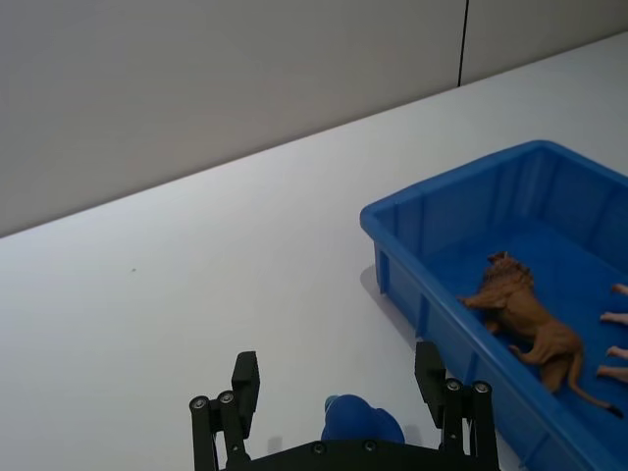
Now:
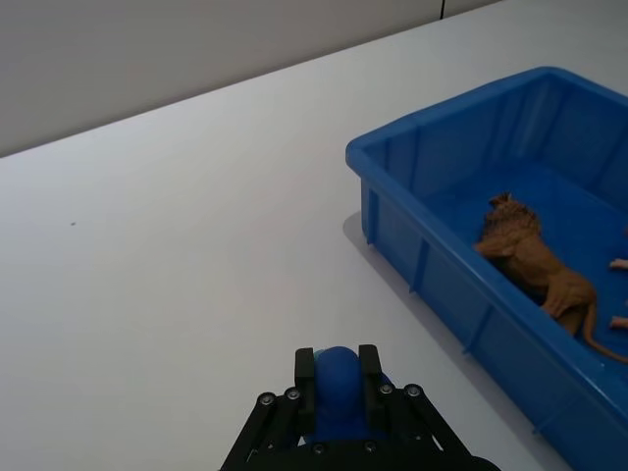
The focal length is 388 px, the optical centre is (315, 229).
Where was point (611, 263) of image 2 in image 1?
[601, 316]
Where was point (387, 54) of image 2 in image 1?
[406, 119]
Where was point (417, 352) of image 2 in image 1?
[419, 390]
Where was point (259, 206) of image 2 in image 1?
[288, 258]
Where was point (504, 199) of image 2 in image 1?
[501, 256]
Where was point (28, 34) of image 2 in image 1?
[108, 115]
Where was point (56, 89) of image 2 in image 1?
[124, 155]
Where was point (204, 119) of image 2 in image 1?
[244, 179]
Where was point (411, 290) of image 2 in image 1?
[417, 336]
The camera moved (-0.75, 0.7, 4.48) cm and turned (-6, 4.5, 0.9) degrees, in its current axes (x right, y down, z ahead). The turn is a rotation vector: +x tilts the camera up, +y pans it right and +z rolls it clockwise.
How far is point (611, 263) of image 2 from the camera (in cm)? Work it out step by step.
In image 1: (601, 316)
Lens distortion: small
Corrected for the turn = (601, 316) rotated by (6, -4.5, -0.9) degrees = (553, 267)
Shift in x = 553 - 611 = -58 px
Pixels from centre = 553 - 315 = 238 px
Depth = (focal length × move right - pixels from centre × move ahead) / shift = (388 × (-0.75) - 238 × 4.48) / (-58) = (-291 - 1066.24) / (-58) = -1357.24 / (-58) = 23.4 cm
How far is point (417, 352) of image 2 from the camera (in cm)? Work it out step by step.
In image 1: (419, 390)
Lens distortion: small
Corrected for the turn = (419, 390) rotated by (6, -4.5, -0.9) degrees = (386, 341)
Shift in x = 386 - 417 = -31 px
Pixels from centre = 386 - 315 = 71 px
Depth = (focal length × move right - pixels from centre × move ahead) / shift = (388 × (-0.75) - 71 × 4.48) / (-31) = (-291 - 318.08) / (-31) = -609.08 / (-31) = 19.6 cm
